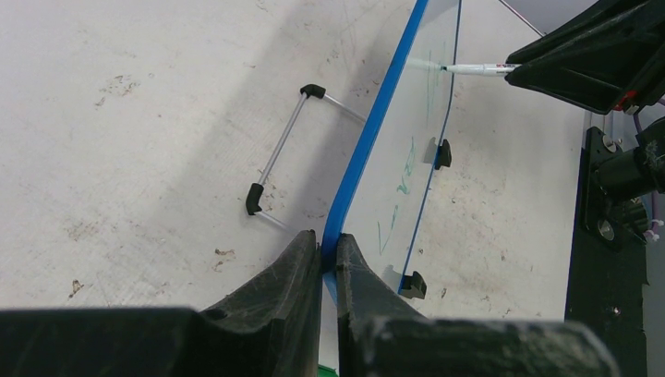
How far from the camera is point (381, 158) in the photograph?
0.600 ft

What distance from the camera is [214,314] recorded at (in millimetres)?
73

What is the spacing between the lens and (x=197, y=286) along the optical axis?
29.1 centimetres

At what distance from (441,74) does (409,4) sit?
27.0 cm

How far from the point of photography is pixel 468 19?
0.582m

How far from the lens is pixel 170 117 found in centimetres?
33.2

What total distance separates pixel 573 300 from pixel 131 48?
0.522 m

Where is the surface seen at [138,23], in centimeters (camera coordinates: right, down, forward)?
(-17.0, -14.4, 35.3)

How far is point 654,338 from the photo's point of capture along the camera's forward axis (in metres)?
0.479

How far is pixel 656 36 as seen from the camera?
26.2 centimetres

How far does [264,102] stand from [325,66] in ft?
0.292

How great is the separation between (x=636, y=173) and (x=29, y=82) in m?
0.648

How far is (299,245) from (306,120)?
27.7cm

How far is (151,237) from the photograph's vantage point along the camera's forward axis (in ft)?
0.954

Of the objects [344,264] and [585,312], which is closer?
[344,264]

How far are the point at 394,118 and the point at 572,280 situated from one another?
0.395 m

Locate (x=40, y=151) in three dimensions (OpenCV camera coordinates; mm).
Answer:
(-205, -26, 282)

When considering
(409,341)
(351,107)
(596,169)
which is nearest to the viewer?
(409,341)

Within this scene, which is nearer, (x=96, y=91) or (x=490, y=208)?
(x=96, y=91)

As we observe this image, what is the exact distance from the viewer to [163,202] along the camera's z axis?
0.996 ft

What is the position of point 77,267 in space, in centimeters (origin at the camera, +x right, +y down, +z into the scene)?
(-16.8, 5.2, 26.5)

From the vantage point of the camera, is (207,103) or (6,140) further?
(207,103)

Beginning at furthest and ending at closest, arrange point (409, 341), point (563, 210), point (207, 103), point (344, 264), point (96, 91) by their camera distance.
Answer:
point (563, 210), point (207, 103), point (96, 91), point (344, 264), point (409, 341)
